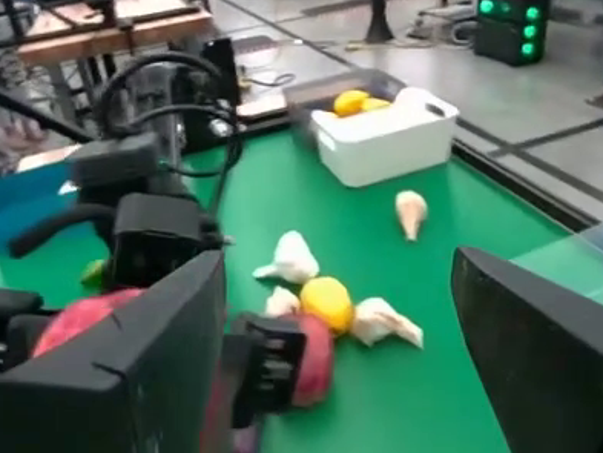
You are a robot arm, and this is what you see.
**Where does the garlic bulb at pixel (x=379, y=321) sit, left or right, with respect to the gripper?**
right

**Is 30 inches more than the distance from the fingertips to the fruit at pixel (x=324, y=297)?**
yep

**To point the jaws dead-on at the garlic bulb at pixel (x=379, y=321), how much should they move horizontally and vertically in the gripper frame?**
right 8.1 centimeters, down 23.0 centimeters

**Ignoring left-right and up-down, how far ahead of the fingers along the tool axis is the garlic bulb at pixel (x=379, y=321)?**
30.6 centimeters

